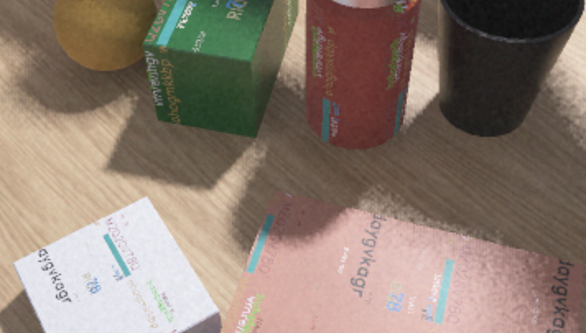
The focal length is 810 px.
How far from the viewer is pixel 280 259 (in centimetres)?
45.0

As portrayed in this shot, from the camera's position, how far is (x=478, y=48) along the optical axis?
45.0 centimetres

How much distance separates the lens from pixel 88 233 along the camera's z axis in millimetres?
444

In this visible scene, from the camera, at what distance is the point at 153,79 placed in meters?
0.496

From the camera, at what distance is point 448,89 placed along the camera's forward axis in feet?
1.644

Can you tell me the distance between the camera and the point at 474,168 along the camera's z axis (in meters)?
0.503

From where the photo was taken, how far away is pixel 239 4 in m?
0.492

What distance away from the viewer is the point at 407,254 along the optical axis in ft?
1.483
